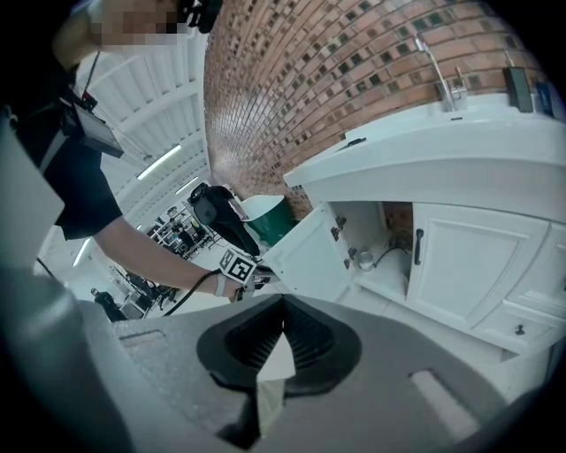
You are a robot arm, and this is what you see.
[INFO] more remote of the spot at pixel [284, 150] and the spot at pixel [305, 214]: The spot at pixel [305, 214].
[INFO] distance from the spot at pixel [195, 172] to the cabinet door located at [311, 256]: 6.39 m.
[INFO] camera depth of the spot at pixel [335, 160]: 0.25 m.
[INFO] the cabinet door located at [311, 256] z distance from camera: 0.47 m.
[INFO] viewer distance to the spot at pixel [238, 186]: 3.16 m.
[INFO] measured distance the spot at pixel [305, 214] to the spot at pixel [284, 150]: 0.78 m.
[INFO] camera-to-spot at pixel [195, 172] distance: 4.83 m.
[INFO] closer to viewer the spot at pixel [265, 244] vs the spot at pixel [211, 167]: The spot at pixel [265, 244].
